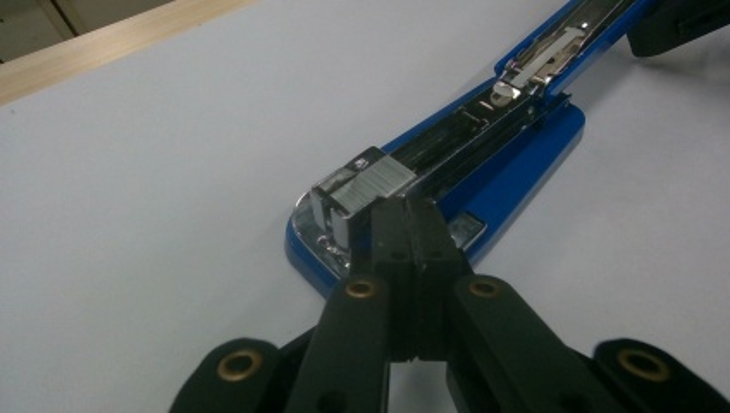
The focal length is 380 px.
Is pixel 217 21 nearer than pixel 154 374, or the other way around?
pixel 154 374

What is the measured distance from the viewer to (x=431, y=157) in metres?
0.12

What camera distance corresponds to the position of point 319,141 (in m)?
0.17

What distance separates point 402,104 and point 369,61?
0.04m

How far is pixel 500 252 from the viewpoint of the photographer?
0.13 metres

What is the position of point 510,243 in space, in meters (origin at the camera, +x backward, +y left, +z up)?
(-0.134, -0.052, -0.013)

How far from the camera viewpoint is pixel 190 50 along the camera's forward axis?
0.22 m

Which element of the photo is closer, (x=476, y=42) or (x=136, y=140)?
(x=136, y=140)

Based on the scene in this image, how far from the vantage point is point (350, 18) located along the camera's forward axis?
0.24m

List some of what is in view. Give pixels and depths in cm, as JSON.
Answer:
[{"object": "stapler", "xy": [482, 164], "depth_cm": 13.0}]

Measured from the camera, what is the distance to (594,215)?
0.14m

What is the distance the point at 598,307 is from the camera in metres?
0.12

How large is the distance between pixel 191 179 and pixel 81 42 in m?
0.21

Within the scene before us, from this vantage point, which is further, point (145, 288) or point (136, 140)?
point (136, 140)

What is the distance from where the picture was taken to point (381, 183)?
9.2cm

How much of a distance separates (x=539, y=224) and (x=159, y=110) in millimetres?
184

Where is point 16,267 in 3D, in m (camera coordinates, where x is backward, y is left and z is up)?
(-0.135, 0.127, -0.022)

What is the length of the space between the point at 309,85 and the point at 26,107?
0.15 metres
